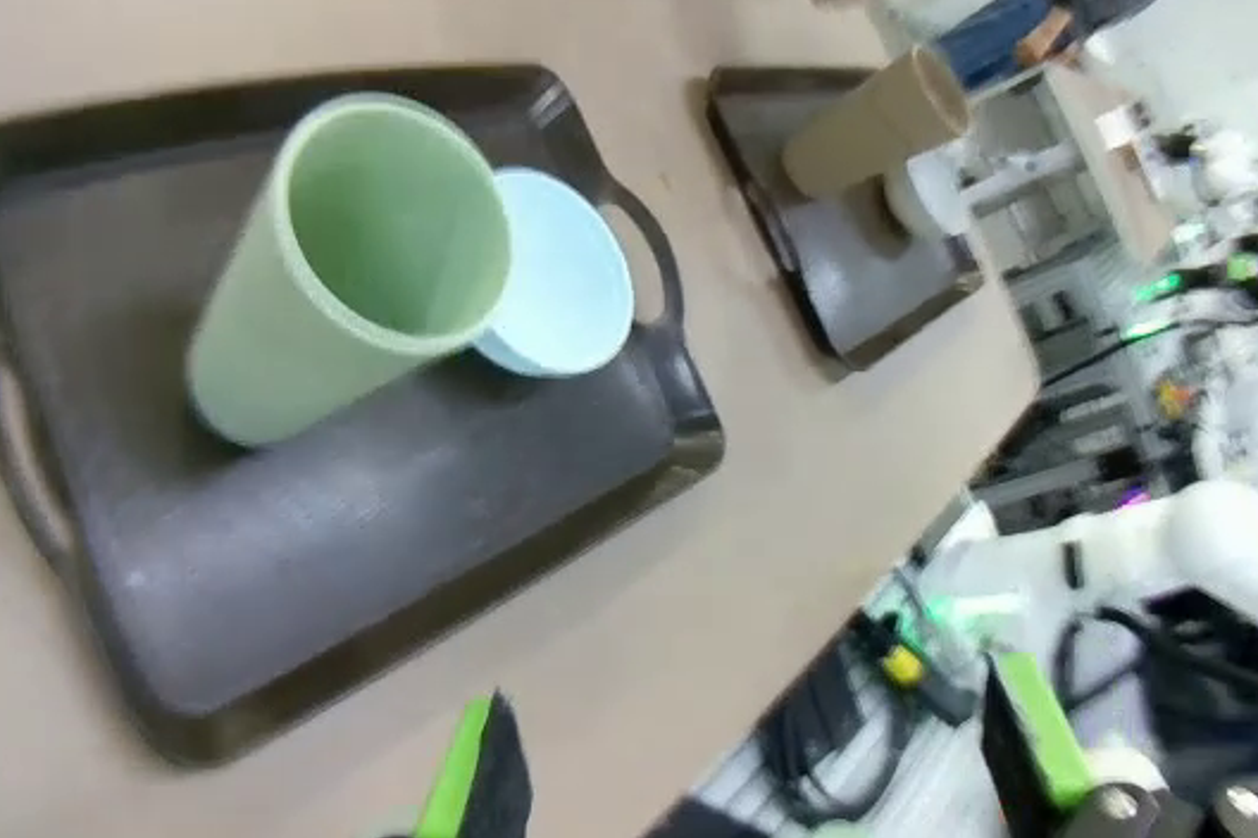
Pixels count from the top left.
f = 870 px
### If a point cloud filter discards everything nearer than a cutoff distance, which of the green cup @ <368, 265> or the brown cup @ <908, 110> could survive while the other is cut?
the brown cup

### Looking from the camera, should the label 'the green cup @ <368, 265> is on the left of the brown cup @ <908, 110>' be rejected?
no

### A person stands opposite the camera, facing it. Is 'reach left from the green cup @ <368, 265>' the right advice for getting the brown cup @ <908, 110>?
yes

